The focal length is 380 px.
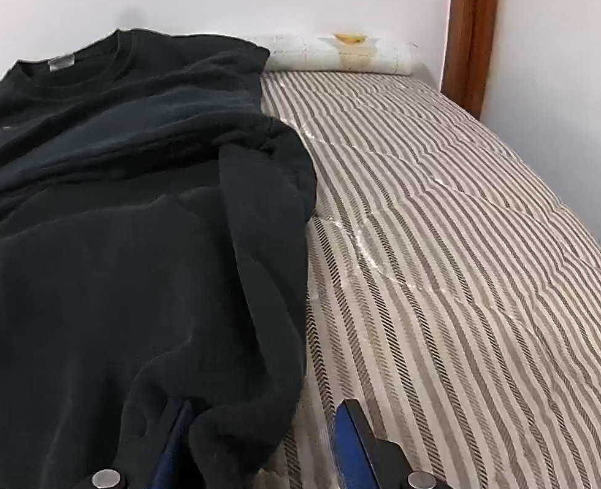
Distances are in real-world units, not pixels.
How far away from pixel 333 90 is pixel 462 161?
0.182 meters

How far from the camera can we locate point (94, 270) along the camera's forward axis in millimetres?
138

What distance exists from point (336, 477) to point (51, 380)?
10.5 centimetres

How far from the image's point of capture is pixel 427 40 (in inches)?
19.57

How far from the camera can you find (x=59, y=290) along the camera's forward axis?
131 mm

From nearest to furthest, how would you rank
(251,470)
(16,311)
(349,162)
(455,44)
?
(251,470) → (16,311) → (349,162) → (455,44)

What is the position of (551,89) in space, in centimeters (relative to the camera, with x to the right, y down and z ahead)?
(31.3, -20.6, 36.6)

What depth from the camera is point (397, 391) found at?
12.8 cm

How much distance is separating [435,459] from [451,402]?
0.081ft

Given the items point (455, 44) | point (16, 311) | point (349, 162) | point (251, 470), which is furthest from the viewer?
point (455, 44)

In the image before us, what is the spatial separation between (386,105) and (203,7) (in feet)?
0.912

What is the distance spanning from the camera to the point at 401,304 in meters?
0.161

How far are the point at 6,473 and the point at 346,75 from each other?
1.656 ft

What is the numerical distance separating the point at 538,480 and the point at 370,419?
0.236 feet

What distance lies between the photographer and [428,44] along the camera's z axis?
502mm

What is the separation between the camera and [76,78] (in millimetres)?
389

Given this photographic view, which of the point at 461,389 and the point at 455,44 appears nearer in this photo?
the point at 461,389

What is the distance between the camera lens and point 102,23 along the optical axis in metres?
0.397

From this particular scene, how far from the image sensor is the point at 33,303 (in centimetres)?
12.5

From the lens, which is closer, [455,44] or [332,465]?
[332,465]

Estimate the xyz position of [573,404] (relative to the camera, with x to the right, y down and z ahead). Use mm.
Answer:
(122, 62, 122)

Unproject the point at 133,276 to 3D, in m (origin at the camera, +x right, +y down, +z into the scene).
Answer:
(-0.065, 0.011, 0.136)

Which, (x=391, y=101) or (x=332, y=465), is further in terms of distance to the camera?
(x=391, y=101)
